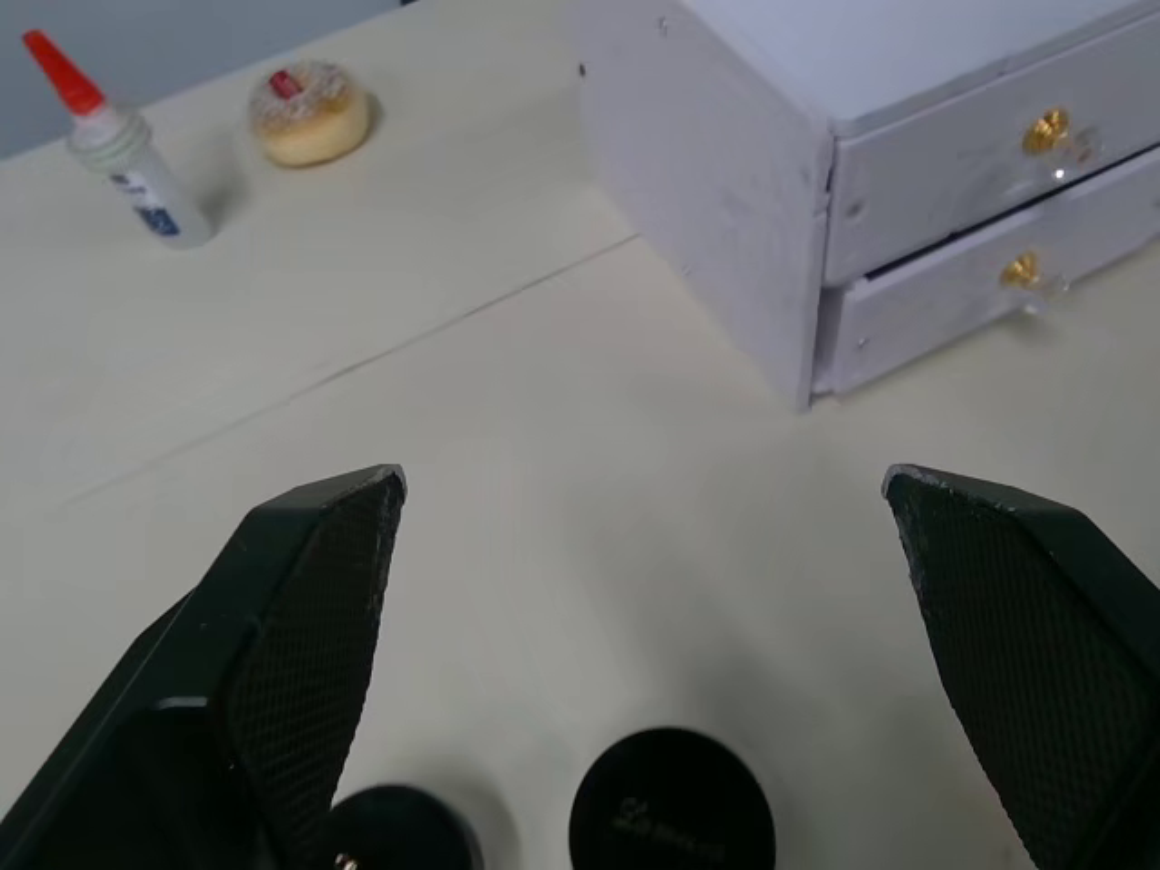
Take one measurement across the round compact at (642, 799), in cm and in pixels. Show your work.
Physical size: about 4.9 cm
Opposite edges: (575, 799), (763, 799)
Size in the image = 763 - 575 = 188 px
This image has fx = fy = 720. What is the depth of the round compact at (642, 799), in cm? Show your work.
Distance = focal length * physical size / size in the image = 720 * 4.9 / 188 = 18.8 cm
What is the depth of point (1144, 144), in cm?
24.6
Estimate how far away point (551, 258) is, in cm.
35.8
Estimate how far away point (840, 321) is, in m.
0.242
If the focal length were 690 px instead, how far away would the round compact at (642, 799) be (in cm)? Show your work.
Distance = focal length * physical size / size in the image = 690 * 4.9 / 188 = 18.0 cm
